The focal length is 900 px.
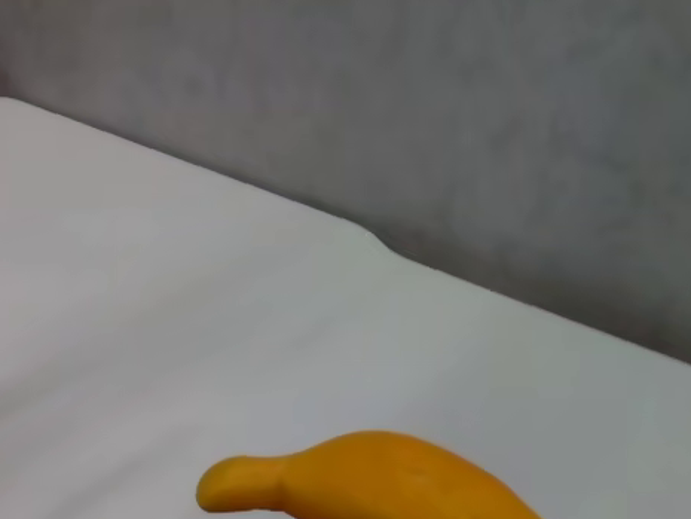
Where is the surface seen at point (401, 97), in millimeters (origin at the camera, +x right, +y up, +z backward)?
(39, 113, -630)

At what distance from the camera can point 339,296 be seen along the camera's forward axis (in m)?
0.570

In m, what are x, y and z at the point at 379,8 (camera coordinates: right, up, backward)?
(0.023, 0.171, -0.618)

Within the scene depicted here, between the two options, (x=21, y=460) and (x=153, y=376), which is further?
(x=153, y=376)

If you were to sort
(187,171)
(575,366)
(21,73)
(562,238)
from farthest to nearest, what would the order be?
(21,73)
(187,171)
(562,238)
(575,366)

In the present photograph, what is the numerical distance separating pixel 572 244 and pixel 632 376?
10.6cm

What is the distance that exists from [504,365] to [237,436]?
0.564 ft

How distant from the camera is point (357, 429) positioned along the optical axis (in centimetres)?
44.9

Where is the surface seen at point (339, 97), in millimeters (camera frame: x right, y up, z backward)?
(-4, 118, -659)

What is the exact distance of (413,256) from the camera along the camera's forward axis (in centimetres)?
67.0

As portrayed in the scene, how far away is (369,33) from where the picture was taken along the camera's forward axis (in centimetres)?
62.8

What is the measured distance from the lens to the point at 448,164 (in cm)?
62.8

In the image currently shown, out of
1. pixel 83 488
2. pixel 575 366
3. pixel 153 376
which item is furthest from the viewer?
pixel 575 366

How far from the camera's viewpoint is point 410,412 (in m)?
0.468

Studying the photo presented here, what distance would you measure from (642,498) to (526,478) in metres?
0.056

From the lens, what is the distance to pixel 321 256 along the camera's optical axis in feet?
2.025

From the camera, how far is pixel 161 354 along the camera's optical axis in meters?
0.487

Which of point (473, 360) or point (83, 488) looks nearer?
point (83, 488)

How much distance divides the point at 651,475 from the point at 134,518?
25.1 cm

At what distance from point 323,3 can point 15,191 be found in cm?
25.5

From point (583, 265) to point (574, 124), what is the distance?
94 mm

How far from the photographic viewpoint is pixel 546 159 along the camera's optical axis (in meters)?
0.588

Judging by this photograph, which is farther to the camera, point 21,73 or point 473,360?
point 21,73
